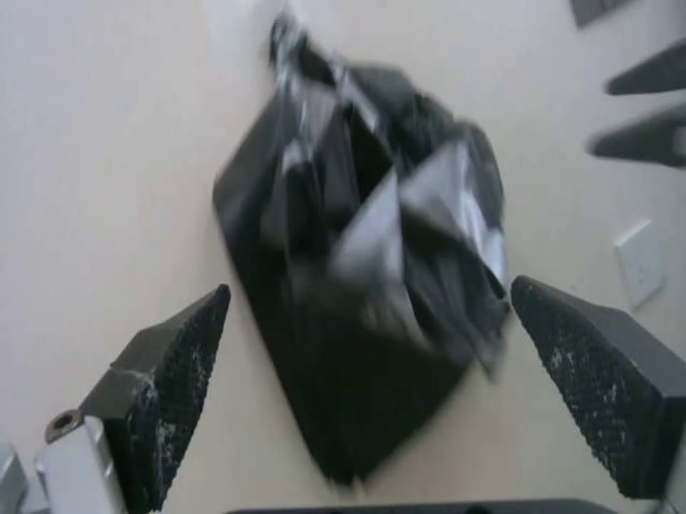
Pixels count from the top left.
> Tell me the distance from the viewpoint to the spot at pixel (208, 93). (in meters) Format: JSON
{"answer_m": 0.307}
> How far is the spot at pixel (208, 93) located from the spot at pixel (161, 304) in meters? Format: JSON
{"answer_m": 0.147}
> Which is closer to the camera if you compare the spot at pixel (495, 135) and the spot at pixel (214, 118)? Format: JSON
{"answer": "spot at pixel (214, 118)"}
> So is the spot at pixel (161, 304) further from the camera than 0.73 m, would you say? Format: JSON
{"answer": false}
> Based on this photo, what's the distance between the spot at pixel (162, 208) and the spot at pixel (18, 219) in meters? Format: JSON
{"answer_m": 0.102}
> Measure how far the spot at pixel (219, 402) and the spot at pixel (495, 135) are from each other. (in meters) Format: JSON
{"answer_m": 0.364}
